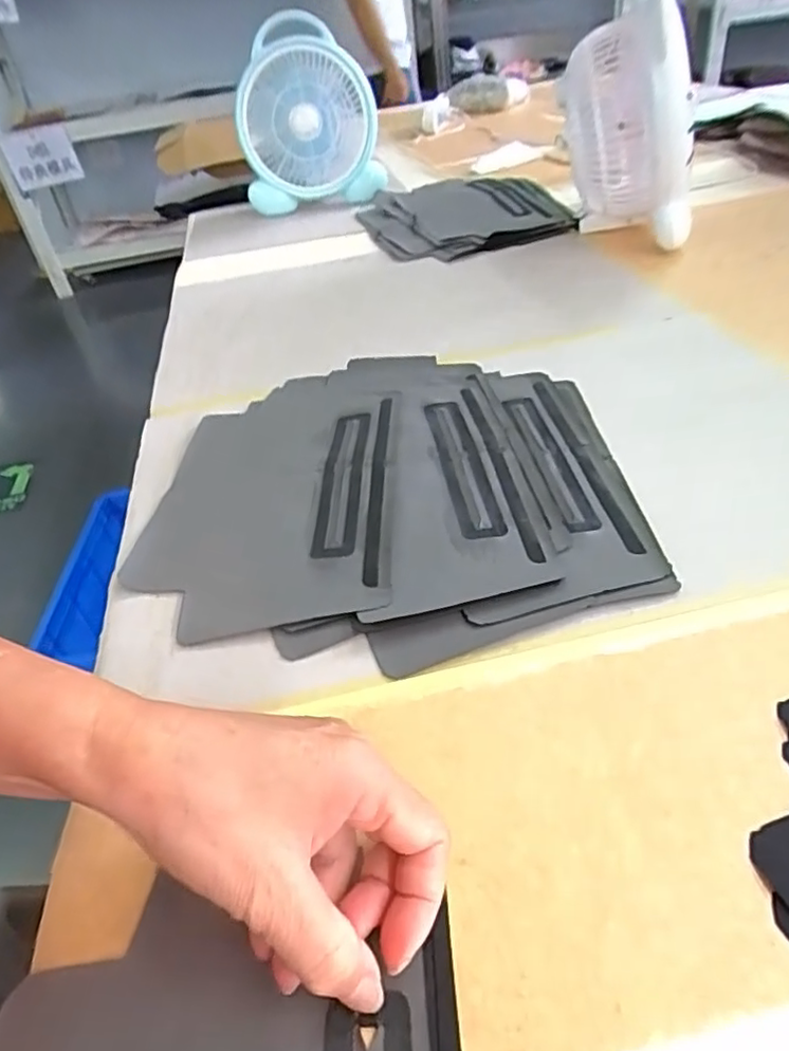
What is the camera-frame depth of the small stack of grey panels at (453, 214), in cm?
94.0
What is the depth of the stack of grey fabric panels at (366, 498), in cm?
46.9
